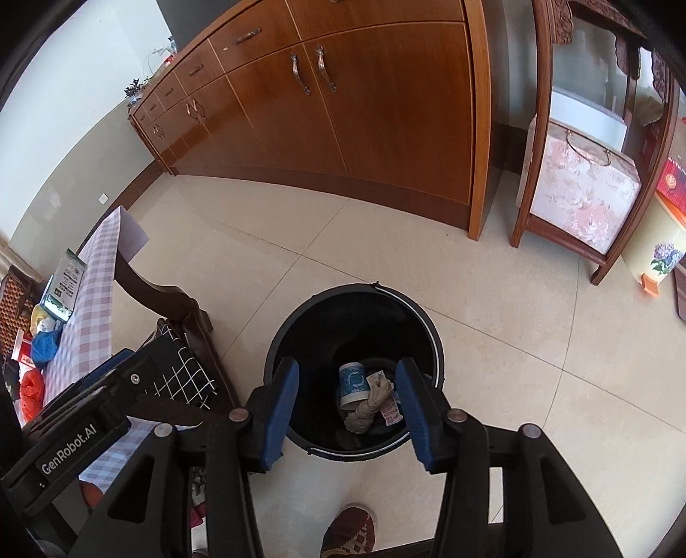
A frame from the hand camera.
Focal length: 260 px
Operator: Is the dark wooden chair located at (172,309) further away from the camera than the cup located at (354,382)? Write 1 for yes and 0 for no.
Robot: 1
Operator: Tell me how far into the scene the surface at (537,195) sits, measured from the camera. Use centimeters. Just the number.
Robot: 47.4
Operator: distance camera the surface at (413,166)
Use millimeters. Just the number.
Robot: 596
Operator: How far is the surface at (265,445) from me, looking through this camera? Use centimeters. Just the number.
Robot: 6.5
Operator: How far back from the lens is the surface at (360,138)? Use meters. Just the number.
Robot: 0.608
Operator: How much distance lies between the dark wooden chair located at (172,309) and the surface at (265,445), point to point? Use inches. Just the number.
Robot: 27.8
